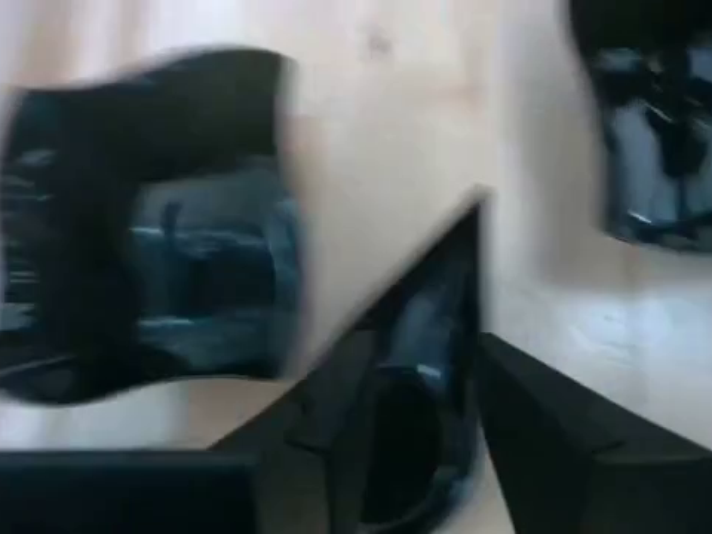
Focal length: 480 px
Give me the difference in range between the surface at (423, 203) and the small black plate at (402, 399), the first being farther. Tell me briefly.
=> Looks like 3.9 centimeters.
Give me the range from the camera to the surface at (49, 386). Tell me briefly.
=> Maybe 12.1 centimeters.
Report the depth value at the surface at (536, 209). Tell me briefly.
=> Close to 13.6 centimeters.
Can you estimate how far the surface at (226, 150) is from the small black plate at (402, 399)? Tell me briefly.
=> Straight line: 7.6 centimeters.
